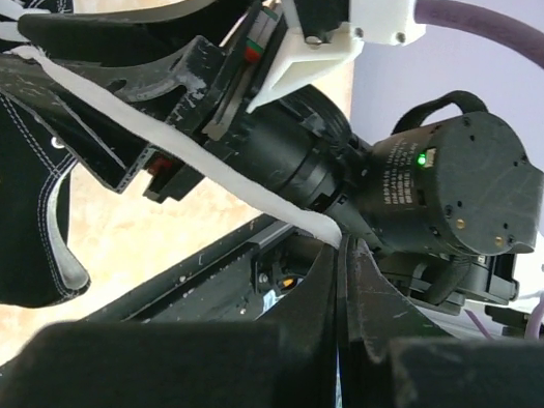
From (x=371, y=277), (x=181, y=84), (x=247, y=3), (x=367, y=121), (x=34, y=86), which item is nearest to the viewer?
(x=371, y=277)

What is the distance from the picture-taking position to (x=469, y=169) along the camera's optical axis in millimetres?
159

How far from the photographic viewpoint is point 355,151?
213 millimetres

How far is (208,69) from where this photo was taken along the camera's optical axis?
16.4 centimetres

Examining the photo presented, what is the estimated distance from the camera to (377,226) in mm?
193

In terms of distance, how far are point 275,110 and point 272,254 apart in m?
0.47

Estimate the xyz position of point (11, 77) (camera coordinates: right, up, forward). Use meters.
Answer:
(-0.112, 0.056, 0.214)

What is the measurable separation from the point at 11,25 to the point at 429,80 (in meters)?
0.70

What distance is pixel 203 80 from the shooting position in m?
0.16

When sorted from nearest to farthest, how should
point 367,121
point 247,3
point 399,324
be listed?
point 399,324
point 247,3
point 367,121

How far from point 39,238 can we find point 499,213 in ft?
0.89

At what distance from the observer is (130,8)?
374 mm

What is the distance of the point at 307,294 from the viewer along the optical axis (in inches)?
3.74

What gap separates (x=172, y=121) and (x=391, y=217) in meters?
0.10

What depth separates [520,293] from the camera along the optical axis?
27.7cm

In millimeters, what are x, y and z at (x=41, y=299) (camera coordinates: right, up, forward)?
(-141, -59, 305)

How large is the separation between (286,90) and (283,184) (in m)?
0.05

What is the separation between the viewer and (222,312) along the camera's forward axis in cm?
58.3

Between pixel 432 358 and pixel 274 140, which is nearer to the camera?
pixel 432 358

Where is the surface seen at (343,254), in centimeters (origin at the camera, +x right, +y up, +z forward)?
(2.1, -1.4, 12.7)

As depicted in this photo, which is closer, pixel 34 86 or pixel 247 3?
pixel 247 3

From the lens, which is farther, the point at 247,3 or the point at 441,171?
the point at 247,3

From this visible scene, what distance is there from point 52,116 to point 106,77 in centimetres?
5.2
